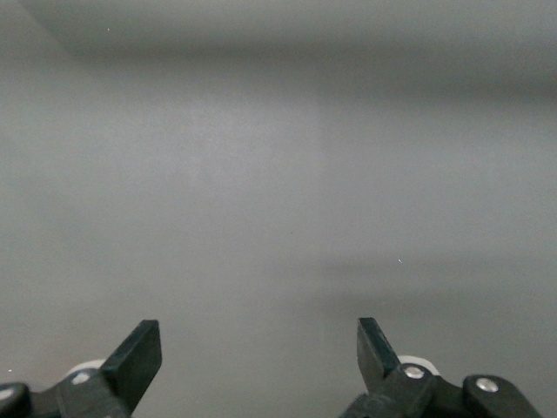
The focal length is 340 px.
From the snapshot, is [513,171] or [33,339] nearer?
[513,171]

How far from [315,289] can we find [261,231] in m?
0.138

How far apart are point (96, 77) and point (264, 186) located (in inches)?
13.32

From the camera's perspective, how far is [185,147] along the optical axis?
22.46 inches

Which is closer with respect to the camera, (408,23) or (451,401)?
(451,401)

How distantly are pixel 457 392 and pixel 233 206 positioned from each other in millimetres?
498

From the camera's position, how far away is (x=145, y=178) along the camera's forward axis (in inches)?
22.67

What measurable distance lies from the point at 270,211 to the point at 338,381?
329mm

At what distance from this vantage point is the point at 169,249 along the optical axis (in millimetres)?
585

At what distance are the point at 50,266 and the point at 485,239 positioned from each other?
0.761 meters

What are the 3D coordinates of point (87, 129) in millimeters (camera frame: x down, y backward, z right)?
(-142, -571, -331)

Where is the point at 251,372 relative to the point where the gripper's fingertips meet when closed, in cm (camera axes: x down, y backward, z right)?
(22.3, -43.7, -4.4)

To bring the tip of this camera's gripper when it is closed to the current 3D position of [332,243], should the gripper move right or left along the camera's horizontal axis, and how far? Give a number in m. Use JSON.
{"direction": "right", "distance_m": 0.097}

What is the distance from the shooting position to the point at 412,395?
0.312 feet

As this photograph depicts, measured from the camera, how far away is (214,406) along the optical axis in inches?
23.98

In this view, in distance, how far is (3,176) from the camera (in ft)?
1.902

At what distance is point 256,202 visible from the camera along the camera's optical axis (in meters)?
0.576

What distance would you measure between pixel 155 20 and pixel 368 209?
476 millimetres

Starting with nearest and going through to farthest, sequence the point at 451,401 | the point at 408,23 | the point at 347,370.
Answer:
the point at 451,401
the point at 408,23
the point at 347,370

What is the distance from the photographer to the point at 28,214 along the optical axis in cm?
58.4

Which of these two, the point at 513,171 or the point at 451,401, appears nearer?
the point at 451,401

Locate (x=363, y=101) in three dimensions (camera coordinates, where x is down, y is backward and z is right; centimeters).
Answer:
(-18.5, -56.0, 13.7)

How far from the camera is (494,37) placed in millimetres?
548

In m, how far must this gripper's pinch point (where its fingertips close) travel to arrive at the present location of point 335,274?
0.434

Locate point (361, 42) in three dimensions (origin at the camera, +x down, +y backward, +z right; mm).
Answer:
(-281, -552, 132)

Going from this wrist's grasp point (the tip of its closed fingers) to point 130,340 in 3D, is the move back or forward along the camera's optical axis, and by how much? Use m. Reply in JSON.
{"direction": "back", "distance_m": 0.034}

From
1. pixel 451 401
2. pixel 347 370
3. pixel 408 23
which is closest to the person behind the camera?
pixel 451 401
